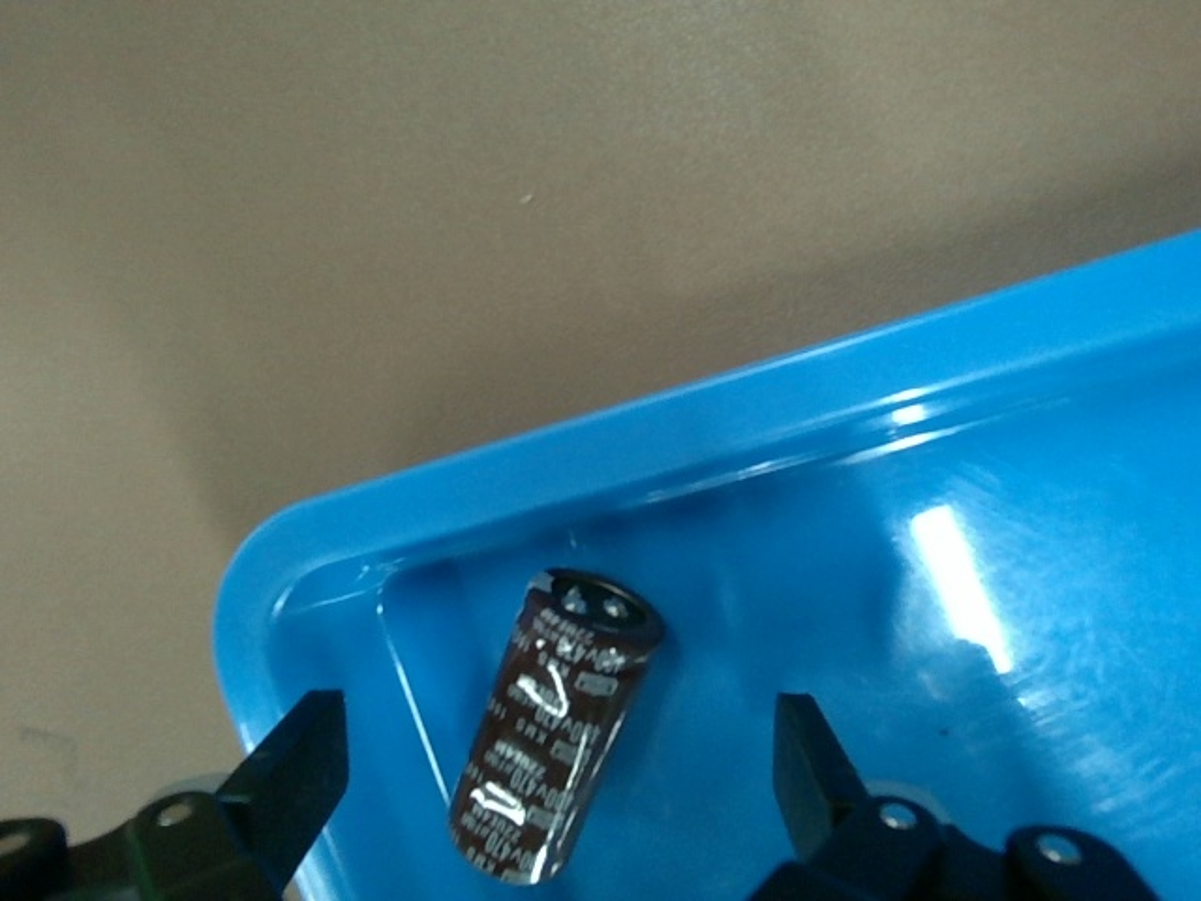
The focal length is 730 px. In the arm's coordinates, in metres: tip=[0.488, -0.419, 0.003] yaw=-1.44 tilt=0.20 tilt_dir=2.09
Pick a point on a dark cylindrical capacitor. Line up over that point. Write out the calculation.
Dark cylindrical capacitor: pixel (552, 723)
Where the gripper would land: (560, 733)
Gap right in the image ~ 0.003 m
Gap up in the image ~ 0.014 m
Image right, in the arm's axes = (cos(yaw), sin(yaw)) = (cos(-1.44), sin(-1.44)) = (0.130, -0.991)
Image up, in the arm's axes = (-sin(yaw), cos(yaw)) = (0.991, 0.130)
Move = gap right * image right + gap up * image up = 0.003 * (0.130, -0.991) + 0.014 * (0.991, 0.130) = (0.014, -0.001) m
Goal = tip + move = (0.488, -0.419) + (0.014, -0.001) = (0.502, -0.420) m
Distance to move = sqrt(0.014**2 + (-0.001)**2) = 0.014 m
Lined up already (within 0.02 m)? 0.014 < 0.02, so yes
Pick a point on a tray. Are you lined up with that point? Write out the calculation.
Tray: pixel (751, 402)
Where the gripper would land: (560, 733)
Gap right in the image ~ 0.040 m
Gap up in the image ~ 0.076 m
Image right, in the arm's axes = (cos(yaw), sin(yaw)) = (cos(-1.44), sin(-1.44)) = (0.130, -0.991)
Image up, in the arm's axes = (-sin(yaw), cos(yaw)) = (0.991, 0.130)
Move = gap right * image right + gap up * image up = 0.040 * (0.130, -0.991) + 0.076 * (0.991, 0.130) = (0.081, -0.030) m
Goal = tip + move = (0.488, -0.419) + (0.081, -0.030) = (0.569, -0.449) m
Distance to move = sqrt(0.081**2 + (-0.030)**2) = 0.086 m
Lined up (within 0.02 m)? 0.086 >= 0.02, so no
